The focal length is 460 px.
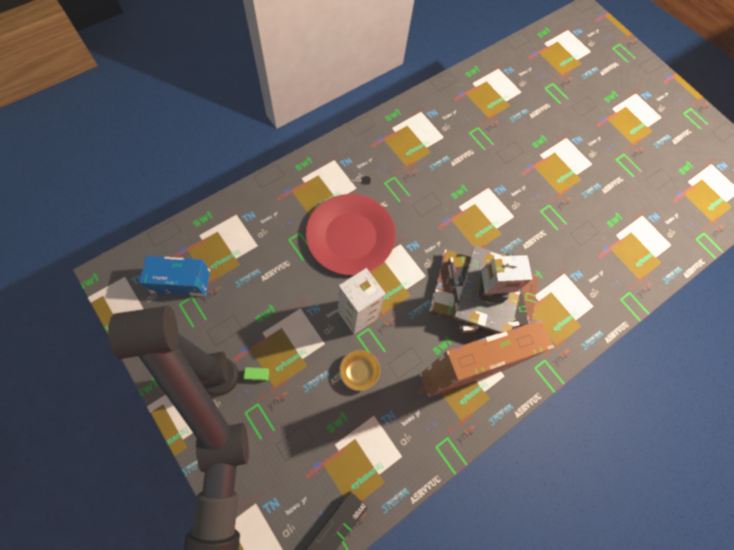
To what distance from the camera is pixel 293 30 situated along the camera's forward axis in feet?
5.802

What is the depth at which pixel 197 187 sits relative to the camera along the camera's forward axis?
6.741ft

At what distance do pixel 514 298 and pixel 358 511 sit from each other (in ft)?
1.908

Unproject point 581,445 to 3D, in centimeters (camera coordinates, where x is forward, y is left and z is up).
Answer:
(177.5, -82.3, -65.4)

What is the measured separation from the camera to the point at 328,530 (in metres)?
0.925

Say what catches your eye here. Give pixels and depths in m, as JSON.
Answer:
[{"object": "plate", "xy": [350, 234], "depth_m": 1.194}, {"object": "box", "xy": [175, 276], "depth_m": 1.052}, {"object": "bowl", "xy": [360, 369], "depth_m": 1.074}]

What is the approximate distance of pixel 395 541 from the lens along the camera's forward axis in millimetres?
1620

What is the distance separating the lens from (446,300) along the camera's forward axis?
112.3 centimetres

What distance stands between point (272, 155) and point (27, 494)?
5.254ft

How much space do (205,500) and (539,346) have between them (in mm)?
609

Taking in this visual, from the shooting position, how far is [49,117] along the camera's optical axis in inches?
83.87

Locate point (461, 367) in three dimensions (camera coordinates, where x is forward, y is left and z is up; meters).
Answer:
(0.816, -0.168, -0.163)

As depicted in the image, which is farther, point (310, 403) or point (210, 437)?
point (310, 403)

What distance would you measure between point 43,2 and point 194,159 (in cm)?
88.9

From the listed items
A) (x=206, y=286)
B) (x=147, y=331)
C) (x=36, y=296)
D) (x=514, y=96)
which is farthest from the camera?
(x=36, y=296)

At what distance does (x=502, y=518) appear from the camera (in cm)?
166.8

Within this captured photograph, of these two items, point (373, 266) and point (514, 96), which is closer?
point (373, 266)

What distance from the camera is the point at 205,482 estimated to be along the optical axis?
0.710 m
